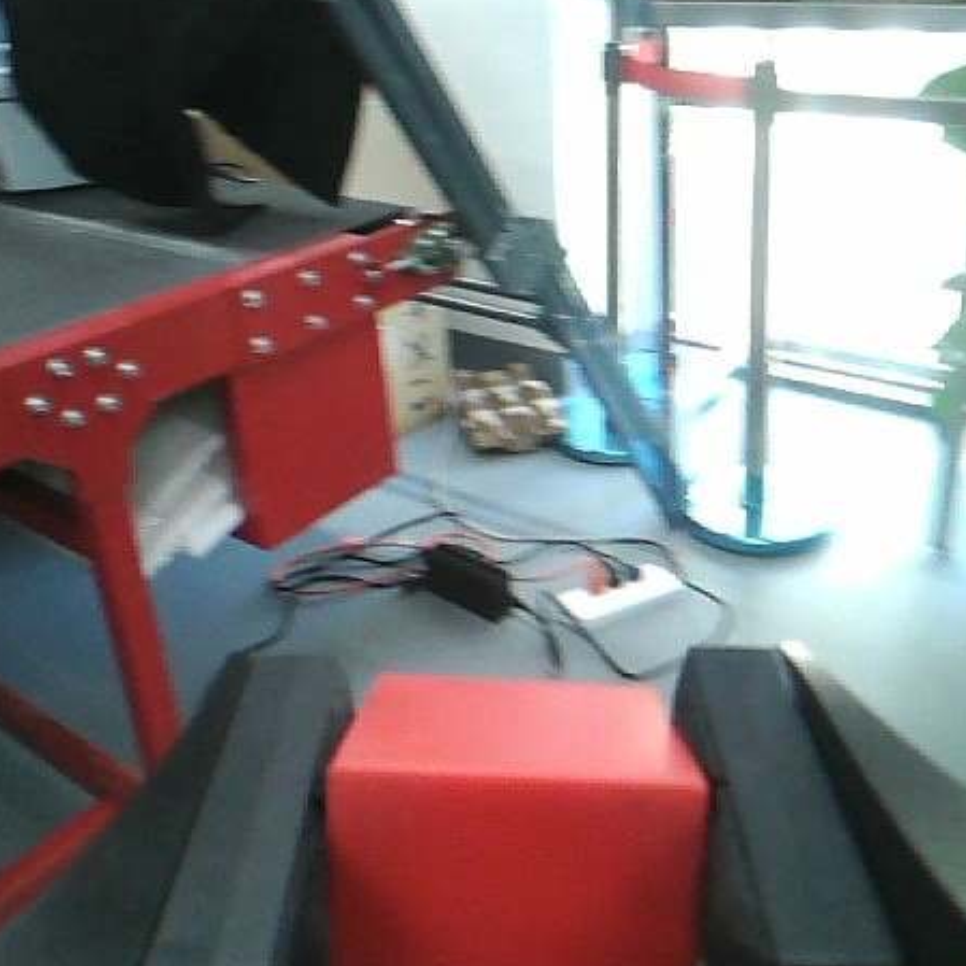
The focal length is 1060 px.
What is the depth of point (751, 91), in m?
1.832
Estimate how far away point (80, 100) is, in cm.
133.3
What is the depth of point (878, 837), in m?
0.080
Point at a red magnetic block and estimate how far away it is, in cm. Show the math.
Pixel: (517, 822)
Opposite edges: (330, 829), (704, 829)
Span in pixels = 704 - 330 = 374 px
Actual span: about 3.1 cm
Depth = focal length * actual span / span in pixels = 1060 * 3.1 / 374 = 8.8 cm
